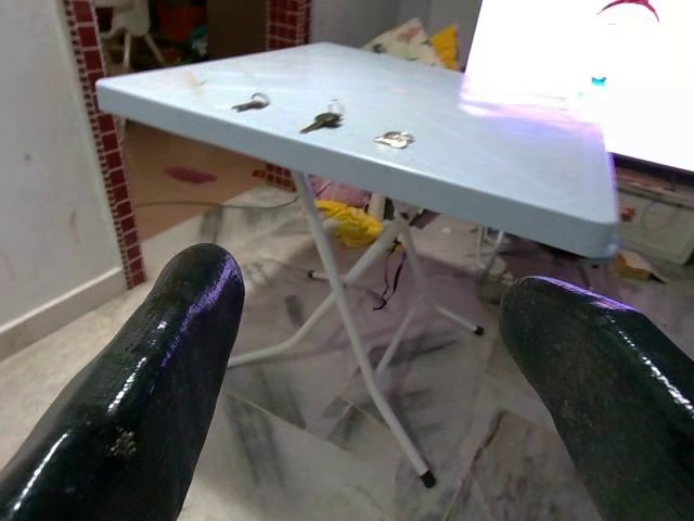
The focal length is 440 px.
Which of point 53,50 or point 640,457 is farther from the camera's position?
point 53,50

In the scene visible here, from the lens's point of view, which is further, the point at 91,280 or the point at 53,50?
the point at 91,280

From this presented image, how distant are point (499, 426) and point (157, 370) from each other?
1177 mm

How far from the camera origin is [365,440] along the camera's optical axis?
1.03 metres

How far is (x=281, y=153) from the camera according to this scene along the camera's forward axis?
585mm

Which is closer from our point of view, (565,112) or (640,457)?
(640,457)

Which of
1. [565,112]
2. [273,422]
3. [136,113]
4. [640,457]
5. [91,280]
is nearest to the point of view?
[640,457]

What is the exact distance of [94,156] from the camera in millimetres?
1149

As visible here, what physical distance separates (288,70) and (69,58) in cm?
54.1

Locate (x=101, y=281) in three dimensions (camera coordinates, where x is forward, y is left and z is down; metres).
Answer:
(1.276, 0.716, 0.060)

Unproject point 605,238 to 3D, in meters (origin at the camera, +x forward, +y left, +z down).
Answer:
(0.455, -0.265, -0.024)

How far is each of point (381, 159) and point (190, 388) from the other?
19.28 inches

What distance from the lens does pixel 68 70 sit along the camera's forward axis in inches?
40.81

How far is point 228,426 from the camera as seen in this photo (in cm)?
102.2

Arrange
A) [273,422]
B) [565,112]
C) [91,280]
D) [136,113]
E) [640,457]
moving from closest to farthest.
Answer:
[640,457]
[136,113]
[565,112]
[273,422]
[91,280]

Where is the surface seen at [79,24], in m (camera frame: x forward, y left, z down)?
(1.000, 0.611, -0.537)

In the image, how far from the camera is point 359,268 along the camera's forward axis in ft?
2.92

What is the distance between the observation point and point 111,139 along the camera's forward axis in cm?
115.4

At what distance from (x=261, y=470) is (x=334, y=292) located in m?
0.42

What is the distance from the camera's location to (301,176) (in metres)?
0.81

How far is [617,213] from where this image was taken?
47.4 cm
